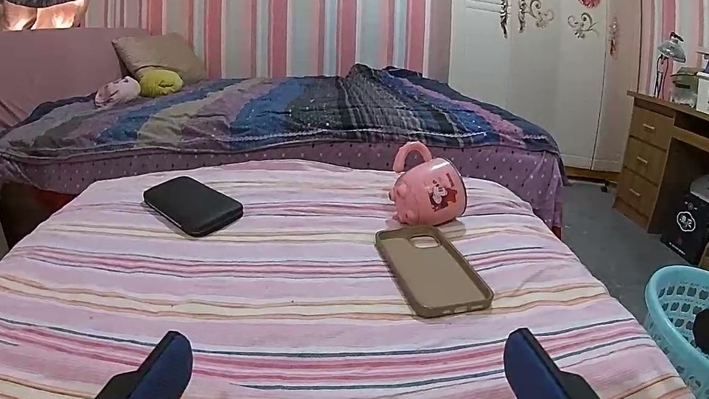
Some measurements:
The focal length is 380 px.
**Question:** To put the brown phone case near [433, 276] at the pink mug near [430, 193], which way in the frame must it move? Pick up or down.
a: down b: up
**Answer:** b

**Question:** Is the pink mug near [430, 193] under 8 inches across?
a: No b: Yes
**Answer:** b

